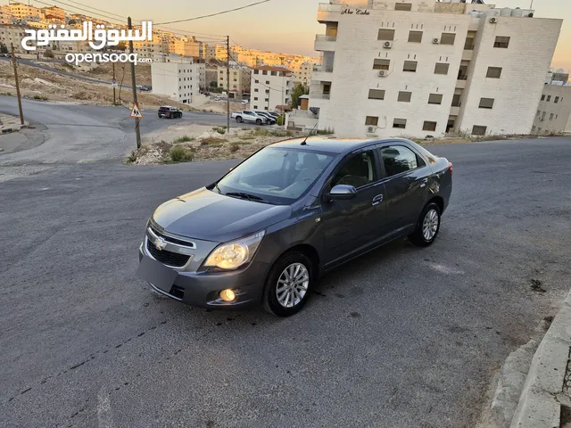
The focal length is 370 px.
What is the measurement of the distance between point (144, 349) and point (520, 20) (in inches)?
1809

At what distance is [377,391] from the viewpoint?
281cm

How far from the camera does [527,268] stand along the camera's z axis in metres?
4.86

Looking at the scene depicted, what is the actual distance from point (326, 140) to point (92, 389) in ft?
12.3

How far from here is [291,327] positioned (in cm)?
360

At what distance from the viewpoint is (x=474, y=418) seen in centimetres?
254

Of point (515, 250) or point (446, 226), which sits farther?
point (446, 226)

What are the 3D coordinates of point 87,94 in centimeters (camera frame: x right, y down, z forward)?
(-2684, -1618, 5031)

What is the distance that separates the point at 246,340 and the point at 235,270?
0.67 metres

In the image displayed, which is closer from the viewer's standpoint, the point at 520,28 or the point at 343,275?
the point at 343,275

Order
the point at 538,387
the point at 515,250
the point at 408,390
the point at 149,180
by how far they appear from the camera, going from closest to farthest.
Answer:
1. the point at 538,387
2. the point at 408,390
3. the point at 515,250
4. the point at 149,180

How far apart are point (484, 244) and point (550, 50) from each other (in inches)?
1669

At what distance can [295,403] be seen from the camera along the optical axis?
8.89ft

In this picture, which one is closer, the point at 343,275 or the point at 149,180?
the point at 343,275

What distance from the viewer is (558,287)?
4.36 metres

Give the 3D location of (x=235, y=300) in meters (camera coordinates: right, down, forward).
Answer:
(-0.46, 0.79, 3.36)

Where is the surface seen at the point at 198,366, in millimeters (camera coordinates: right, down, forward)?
(-719, 1265, 3062)

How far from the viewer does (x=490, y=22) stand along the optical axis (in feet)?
122

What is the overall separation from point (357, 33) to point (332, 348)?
4174 cm

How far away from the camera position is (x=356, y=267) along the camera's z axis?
15.9 ft

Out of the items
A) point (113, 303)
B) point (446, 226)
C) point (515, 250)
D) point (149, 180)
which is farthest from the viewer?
point (149, 180)

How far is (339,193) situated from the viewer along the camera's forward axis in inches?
153

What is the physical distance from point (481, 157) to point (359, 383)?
12510 millimetres
